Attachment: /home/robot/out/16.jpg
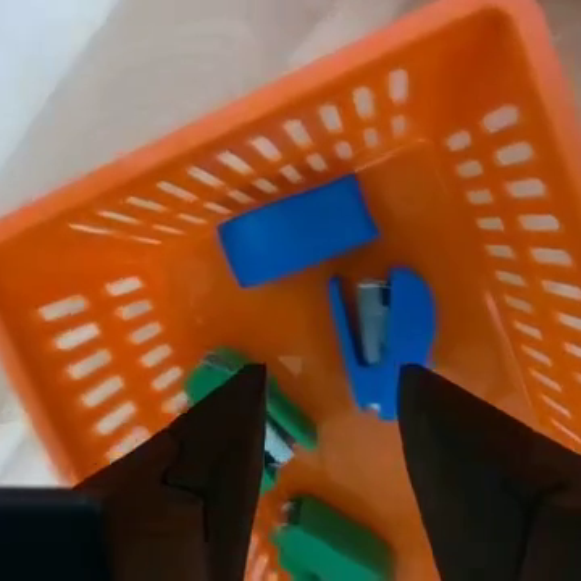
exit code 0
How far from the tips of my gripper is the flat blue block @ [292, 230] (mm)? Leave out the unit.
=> 39
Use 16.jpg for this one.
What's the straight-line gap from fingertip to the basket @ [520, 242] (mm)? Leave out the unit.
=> 51
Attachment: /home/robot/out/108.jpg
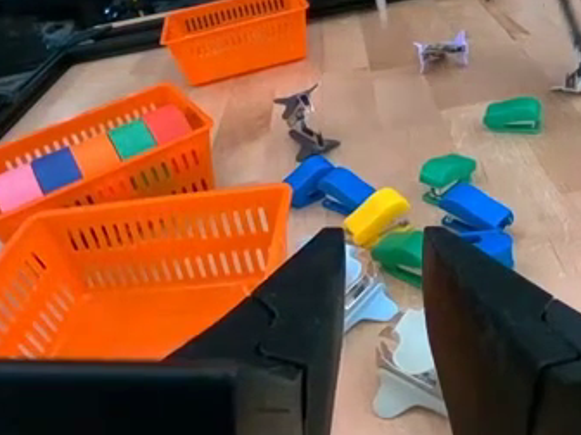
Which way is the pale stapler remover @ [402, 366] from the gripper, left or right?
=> right
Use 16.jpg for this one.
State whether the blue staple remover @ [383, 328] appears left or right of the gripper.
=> right
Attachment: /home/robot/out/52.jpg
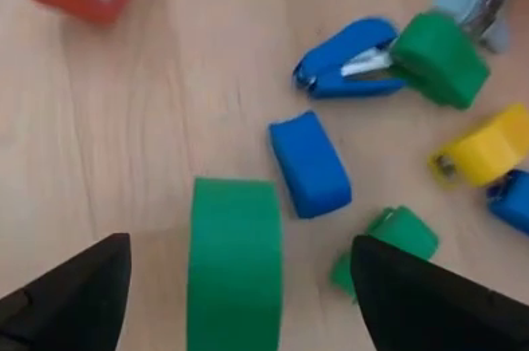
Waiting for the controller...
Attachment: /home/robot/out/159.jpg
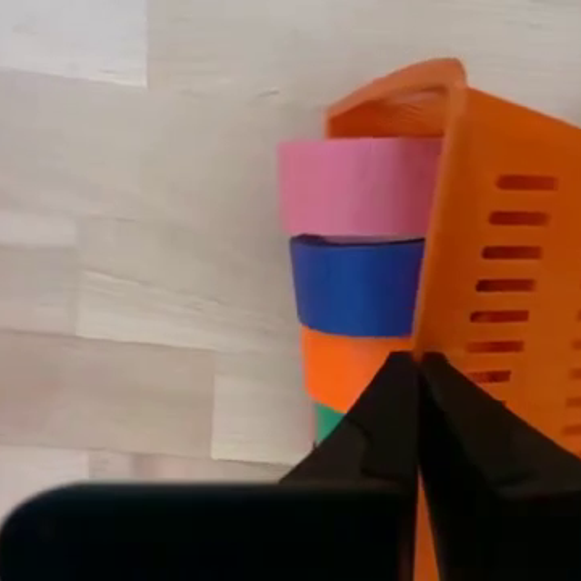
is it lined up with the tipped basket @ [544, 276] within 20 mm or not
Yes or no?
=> No.
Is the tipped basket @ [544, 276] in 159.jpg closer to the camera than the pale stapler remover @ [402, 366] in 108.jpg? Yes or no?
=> Yes.
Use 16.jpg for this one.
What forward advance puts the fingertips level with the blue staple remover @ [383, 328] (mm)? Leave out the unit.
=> 26
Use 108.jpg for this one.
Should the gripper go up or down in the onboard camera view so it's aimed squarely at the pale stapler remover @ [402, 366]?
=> down
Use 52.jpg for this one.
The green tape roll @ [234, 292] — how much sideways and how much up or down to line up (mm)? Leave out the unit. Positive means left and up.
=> [3, -10]
